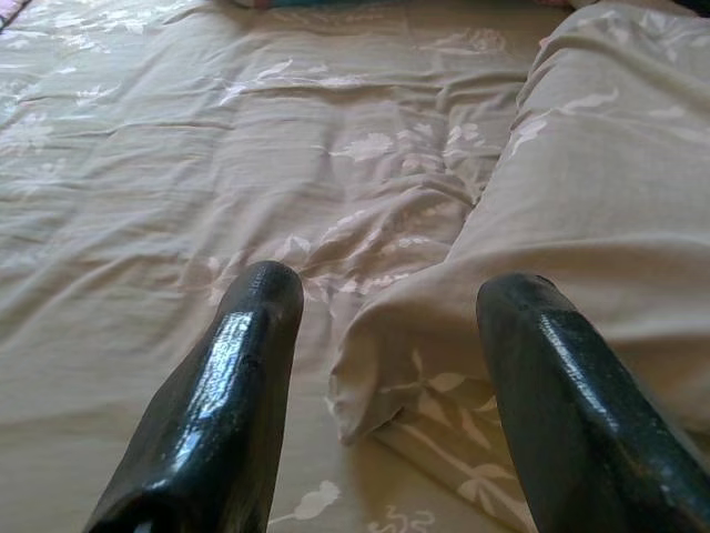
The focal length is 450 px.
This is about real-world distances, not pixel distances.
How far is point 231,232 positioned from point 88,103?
0.344 meters

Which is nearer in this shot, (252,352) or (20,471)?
(252,352)

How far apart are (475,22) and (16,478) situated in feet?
2.790

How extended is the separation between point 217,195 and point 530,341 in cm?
45.8

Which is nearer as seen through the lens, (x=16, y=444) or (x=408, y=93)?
(x=16, y=444)

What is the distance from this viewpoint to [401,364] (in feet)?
1.004

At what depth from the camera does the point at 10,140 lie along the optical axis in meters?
0.547

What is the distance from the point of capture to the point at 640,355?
0.245m

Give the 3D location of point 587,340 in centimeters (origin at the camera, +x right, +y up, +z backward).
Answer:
(3.6, -1.2, -7.1)

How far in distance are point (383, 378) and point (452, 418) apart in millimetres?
58

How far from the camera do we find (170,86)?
0.639 meters

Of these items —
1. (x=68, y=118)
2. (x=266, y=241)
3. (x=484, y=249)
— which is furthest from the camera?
(x=68, y=118)

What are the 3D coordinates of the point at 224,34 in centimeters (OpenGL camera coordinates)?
(-22.5, 38.8, -74.2)

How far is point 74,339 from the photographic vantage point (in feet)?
1.203

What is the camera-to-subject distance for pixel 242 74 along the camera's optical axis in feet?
2.167

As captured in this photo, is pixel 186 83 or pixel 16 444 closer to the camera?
pixel 16 444

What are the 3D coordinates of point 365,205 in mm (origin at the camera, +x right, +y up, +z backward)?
(6, 65, -480)

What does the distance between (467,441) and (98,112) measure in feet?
1.987

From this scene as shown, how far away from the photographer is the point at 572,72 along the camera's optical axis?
1.579ft

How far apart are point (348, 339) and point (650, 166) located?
0.277 meters

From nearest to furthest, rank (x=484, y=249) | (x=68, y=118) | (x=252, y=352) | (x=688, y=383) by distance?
1. (x=252, y=352)
2. (x=688, y=383)
3. (x=484, y=249)
4. (x=68, y=118)

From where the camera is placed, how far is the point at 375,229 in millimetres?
451

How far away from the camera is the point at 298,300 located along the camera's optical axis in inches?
3.77
